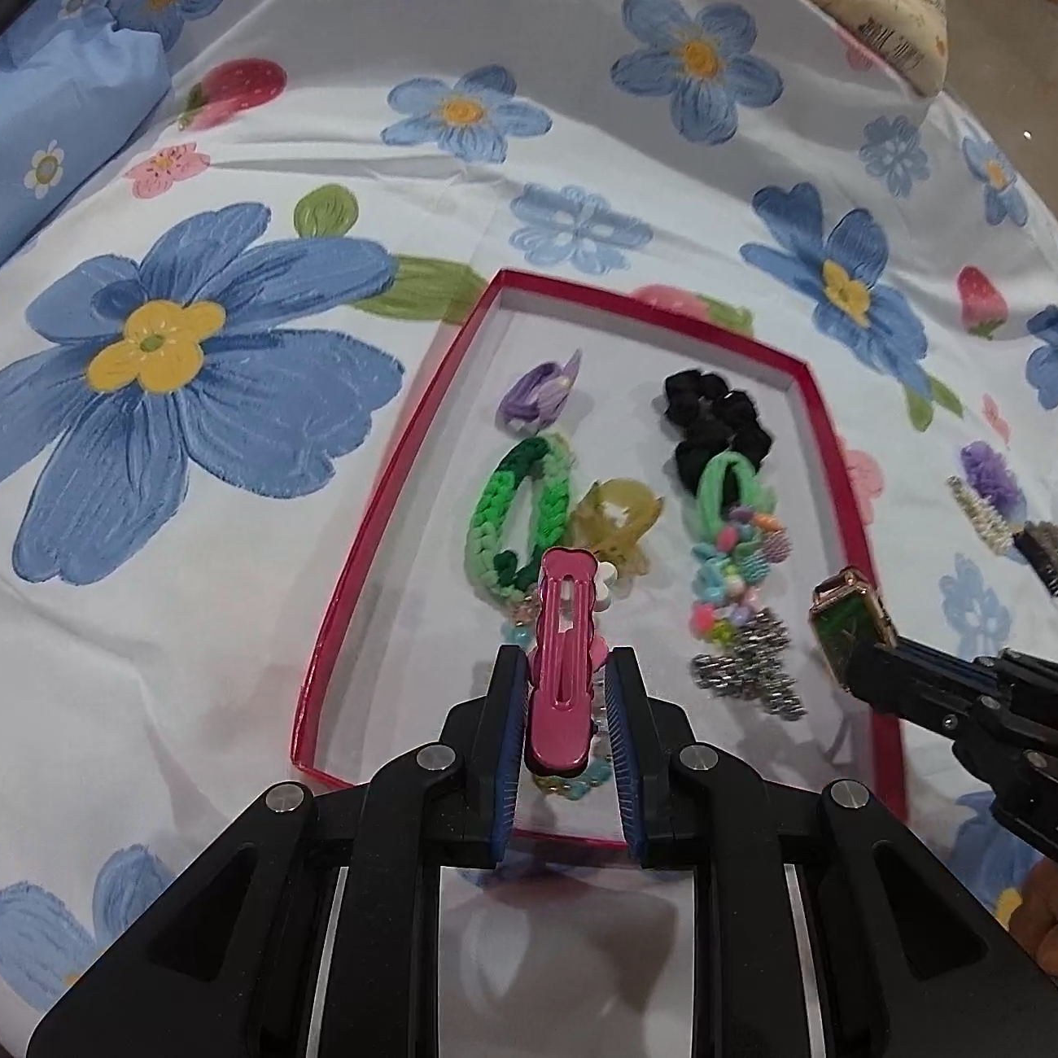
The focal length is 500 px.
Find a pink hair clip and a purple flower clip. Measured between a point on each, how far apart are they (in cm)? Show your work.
Pink hair clip: at (564, 652), depth ≈ 12.0 cm
Purple flower clip: at (991, 473), depth ≈ 35.2 cm
Gap in the image plane ≈ 42.2 cm
Depth gap = 35.2 - 12.0 = 23.2 cm
Distance = √(gap in the image plane² + depth gap²) = √(42.2² + 23.2²) = 48.2 cm
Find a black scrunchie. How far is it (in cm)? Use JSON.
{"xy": [719, 424], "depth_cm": 24.0}
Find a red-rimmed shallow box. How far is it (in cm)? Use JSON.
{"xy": [393, 481], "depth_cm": 17.9}
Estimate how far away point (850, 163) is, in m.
0.38
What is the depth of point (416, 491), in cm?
19.5
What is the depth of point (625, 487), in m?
0.18
